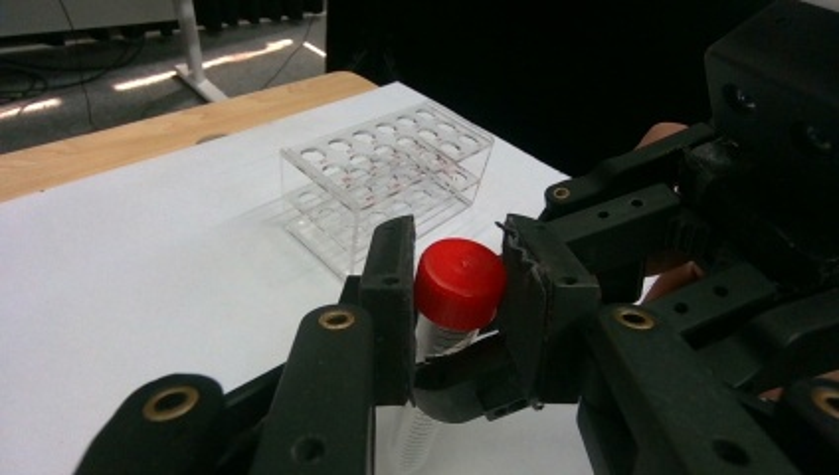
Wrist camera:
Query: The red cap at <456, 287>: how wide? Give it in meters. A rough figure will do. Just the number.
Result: 0.02
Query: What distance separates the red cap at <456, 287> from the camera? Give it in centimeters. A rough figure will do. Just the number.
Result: 10
